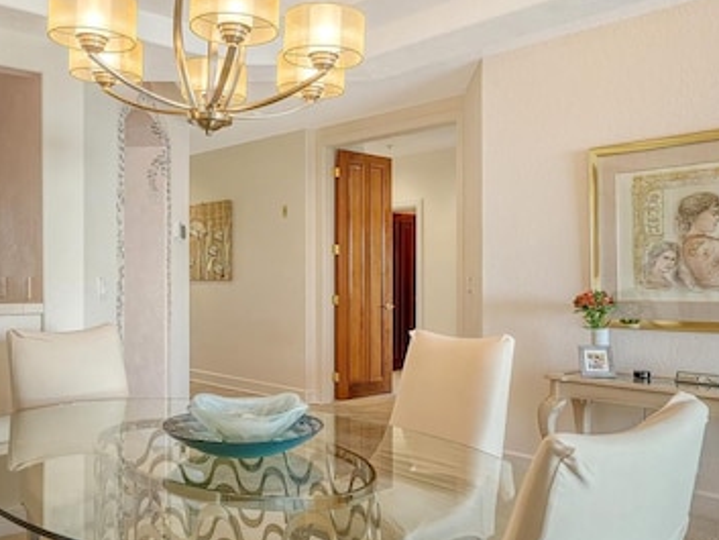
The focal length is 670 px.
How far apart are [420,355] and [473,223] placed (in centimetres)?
199

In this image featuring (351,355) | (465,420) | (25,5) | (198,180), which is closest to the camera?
(465,420)

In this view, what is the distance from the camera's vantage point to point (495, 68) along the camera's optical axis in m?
4.06

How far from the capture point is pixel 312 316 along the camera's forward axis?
5904mm

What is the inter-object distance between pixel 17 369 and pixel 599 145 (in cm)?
302

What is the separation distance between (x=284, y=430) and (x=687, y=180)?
97.2 inches

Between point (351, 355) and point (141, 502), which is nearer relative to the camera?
point (141, 502)

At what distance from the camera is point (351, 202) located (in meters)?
6.04

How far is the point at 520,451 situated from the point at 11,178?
325 cm

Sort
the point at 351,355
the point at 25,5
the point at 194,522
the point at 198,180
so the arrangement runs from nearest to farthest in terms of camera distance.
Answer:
the point at 194,522
the point at 25,5
the point at 351,355
the point at 198,180

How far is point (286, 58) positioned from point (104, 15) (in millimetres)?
608

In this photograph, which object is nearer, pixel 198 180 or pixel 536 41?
pixel 536 41

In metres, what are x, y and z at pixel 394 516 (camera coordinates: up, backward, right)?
(-0.58, -1.58, 0.08)

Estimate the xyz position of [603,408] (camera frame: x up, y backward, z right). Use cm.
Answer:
(-74, -363, 129)

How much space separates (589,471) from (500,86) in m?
3.44

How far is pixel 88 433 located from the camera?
2.24 meters

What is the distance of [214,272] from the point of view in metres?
6.86

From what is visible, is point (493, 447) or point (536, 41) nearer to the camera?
point (493, 447)

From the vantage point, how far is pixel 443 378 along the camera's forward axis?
245 cm

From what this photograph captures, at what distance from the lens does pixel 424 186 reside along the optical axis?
7.86m

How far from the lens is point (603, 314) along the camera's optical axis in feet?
11.4

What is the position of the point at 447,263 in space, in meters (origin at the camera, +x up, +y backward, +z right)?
(0.06, -7.70, 0.98)

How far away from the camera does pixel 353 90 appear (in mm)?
4609
